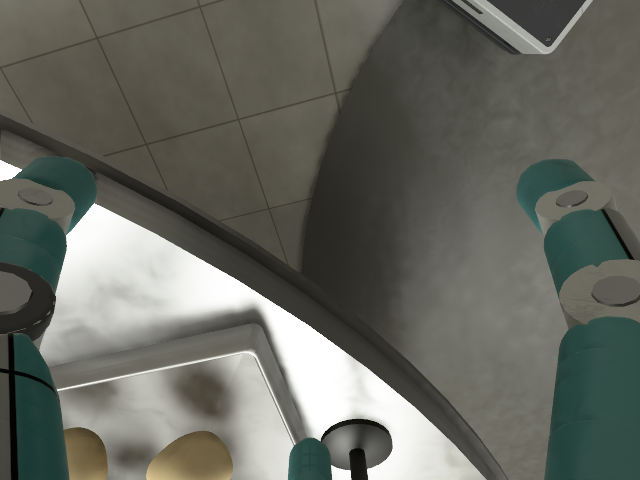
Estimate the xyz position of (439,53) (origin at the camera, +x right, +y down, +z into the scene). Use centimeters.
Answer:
(33.3, -51.9, 107.1)

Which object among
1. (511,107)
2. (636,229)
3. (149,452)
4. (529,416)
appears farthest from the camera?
(529,416)

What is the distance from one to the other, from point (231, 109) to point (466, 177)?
763mm

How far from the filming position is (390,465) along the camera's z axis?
1.837 ft

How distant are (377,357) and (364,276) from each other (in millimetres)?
892

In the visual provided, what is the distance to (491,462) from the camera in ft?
2.137

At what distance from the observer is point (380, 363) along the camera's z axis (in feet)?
1.675

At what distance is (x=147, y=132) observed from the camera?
3.831ft

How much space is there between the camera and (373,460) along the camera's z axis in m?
0.530

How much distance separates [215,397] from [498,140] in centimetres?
110.0

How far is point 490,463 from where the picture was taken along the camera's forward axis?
0.653 meters

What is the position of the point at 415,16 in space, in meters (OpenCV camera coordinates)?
(0.255, -0.598, 1.029)

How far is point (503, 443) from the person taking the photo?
1852 mm

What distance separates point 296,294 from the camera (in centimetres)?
47.2

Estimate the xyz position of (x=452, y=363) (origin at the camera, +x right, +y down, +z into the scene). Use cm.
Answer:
(55.4, 51.6, 160.8)

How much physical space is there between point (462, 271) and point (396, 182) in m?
0.435

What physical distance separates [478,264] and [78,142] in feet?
4.537

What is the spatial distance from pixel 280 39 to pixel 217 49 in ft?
0.582

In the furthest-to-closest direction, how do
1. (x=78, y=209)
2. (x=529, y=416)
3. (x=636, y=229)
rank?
(x=529, y=416)
(x=636, y=229)
(x=78, y=209)

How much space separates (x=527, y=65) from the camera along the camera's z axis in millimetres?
1088

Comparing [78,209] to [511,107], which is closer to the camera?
[78,209]

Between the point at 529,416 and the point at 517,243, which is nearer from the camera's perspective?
the point at 517,243

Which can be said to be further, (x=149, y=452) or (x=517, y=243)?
(x=517, y=243)
